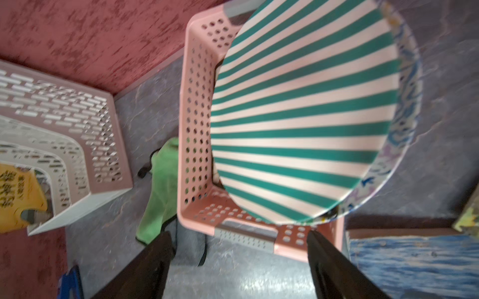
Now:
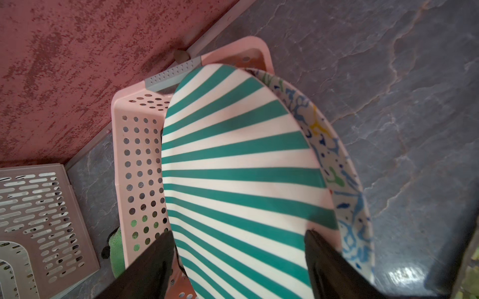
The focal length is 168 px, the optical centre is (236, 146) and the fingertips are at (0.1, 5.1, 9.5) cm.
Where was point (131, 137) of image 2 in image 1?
[195, 60]
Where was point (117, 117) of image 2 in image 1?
[190, 38]
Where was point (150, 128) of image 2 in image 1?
[208, 60]
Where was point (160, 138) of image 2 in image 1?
[213, 71]
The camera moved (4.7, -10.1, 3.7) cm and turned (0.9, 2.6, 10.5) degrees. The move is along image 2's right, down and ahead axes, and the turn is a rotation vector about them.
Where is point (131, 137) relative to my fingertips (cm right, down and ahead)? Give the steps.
Match in image 1: (195, 60)
Lens distortion: small, but non-square pixels can throw off triangulation
Estimated depth ≈ 24.0 cm
Right of the camera = (x − centre x) × depth ÷ focal length = (131 − 236) × 24.0 ÷ 168 = -15.0 cm
Down from the camera = (y − centre y) × depth ÷ focal length = (137 − 146) × 24.0 ÷ 168 = -1.3 cm
Offset = (right, down, depth) − fingertips = (-15.0, -1.3, 24.0) − (0.1, 5.1, 9.5) = (-15.1, -6.4, 14.5) cm
Between the fingers? no
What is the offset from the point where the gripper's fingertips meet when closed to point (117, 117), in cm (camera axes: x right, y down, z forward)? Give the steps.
Match in image 1: (190, 38)
Lens distortion: small, but non-square pixels can throw off triangulation
Estimated depth ≈ 22.6 cm
Right of the camera ≈ -16.0 cm
Down from the camera ≈ -3.7 cm
Offset = (right, down, depth) − fingertips = (-16.0, -3.7, 22.6) − (0.1, 5.1, 9.5) = (-16.1, -8.8, 13.1) cm
Between the fingers? no
